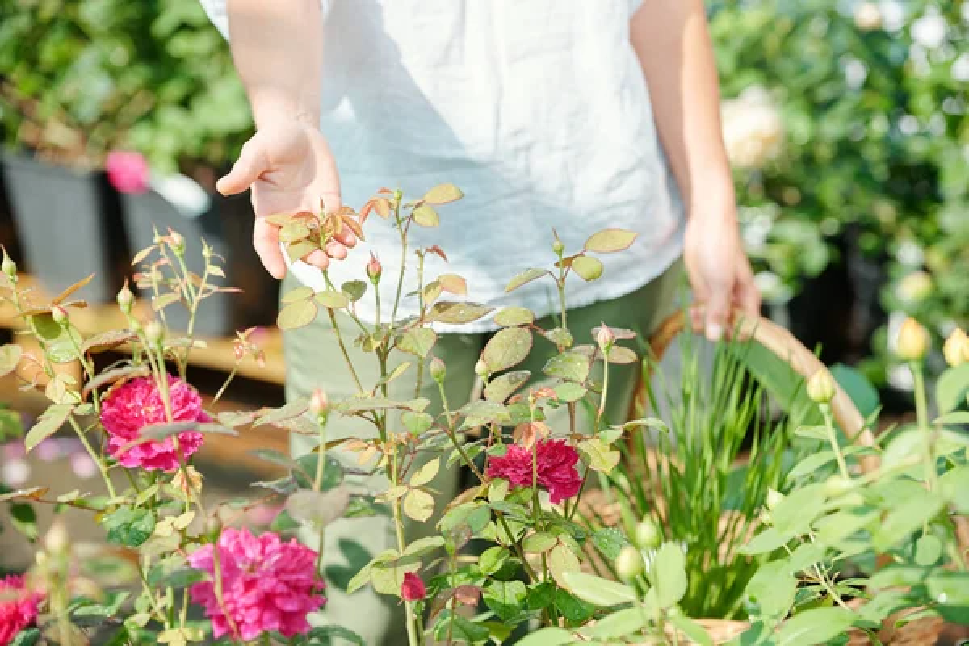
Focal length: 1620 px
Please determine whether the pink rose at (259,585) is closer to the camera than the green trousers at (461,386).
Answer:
Yes.
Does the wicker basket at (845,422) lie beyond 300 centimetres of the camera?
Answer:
No.
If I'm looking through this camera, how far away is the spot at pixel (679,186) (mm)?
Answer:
About 1657 millimetres from the camera.
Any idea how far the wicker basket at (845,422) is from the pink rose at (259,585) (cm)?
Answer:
approx 68.0 centimetres
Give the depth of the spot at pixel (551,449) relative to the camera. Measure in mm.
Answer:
Around 1193 millimetres.
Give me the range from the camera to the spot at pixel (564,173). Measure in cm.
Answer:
149.6 centimetres.
